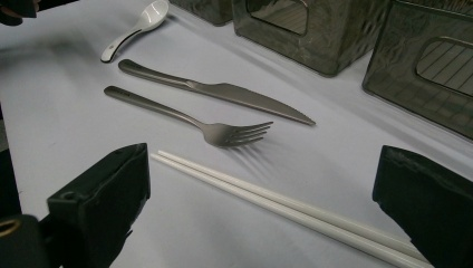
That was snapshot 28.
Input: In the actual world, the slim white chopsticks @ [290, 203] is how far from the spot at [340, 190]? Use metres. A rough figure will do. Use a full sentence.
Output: The straight-line distance between the slim white chopsticks @ [290, 203] and the spot at [340, 190] is 0.03 meters.
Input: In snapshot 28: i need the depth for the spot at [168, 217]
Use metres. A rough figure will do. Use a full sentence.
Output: The estimated depth of the spot at [168, 217] from the camera is 0.16 meters.
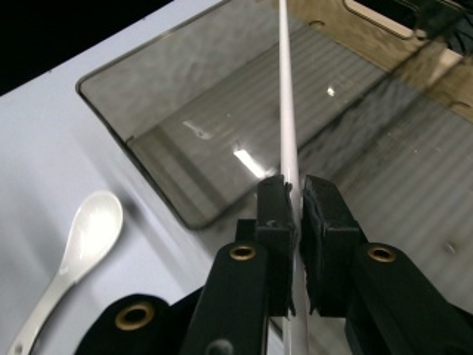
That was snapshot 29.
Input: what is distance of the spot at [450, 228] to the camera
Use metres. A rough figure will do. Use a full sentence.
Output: From the viewpoint of this photo, the spot at [450, 228] is 0.22 meters away.
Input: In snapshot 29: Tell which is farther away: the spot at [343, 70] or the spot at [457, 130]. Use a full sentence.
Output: Between the spot at [343, 70] and the spot at [457, 130], the more distant from the lens is the spot at [343, 70].
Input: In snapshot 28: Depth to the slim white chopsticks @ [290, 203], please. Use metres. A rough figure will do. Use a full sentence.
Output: Relative to the camera, the slim white chopsticks @ [290, 203] sits at a depth of 0.15 meters.
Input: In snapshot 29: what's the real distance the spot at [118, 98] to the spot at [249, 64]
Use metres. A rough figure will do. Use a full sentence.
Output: In the real scene, the spot at [118, 98] and the spot at [249, 64] are separated by 0.14 meters, point to point.
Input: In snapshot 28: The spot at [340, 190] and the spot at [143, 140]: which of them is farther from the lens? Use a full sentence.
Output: As for the spot at [340, 190] and the spot at [143, 140], the farther away is the spot at [143, 140].
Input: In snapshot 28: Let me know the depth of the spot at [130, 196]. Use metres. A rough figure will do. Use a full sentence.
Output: The z-distance from the camera to the spot at [130, 196] is 0.07 meters.
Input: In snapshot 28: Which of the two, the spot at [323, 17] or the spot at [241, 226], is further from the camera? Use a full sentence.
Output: Ranking the spot at [323, 17] and the spot at [241, 226] by depth, the farther comes out as the spot at [323, 17].
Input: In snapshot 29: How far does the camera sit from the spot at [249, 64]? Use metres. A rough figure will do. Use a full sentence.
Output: Along the camera's viewing axis, the spot at [249, 64] is 0.34 meters out.
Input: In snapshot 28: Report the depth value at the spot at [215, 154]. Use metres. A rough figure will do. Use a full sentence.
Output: The spot at [215, 154] has a depth from the camera of 0.18 meters.
